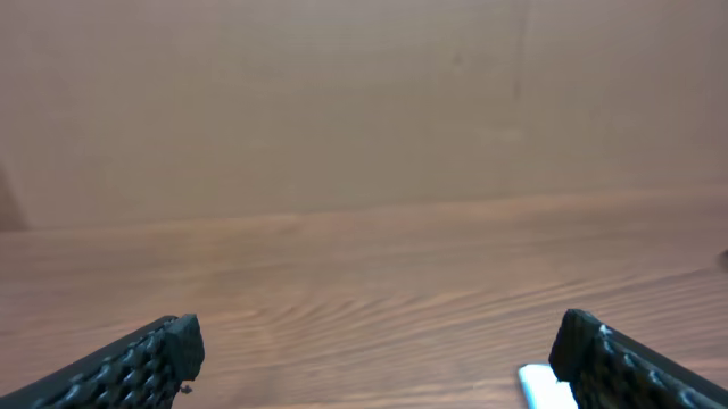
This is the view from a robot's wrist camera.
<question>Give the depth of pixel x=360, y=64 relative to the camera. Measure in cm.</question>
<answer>55.4 centimeters</answer>
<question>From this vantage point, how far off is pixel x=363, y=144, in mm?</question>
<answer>601 millimeters</answer>
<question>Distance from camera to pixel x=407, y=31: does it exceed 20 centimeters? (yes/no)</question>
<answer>yes</answer>
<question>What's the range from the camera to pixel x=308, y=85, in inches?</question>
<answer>21.9 inches</answer>
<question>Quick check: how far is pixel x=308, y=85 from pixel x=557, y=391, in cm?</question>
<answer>48.6 centimeters</answer>
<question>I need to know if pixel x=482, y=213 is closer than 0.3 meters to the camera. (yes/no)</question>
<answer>no</answer>
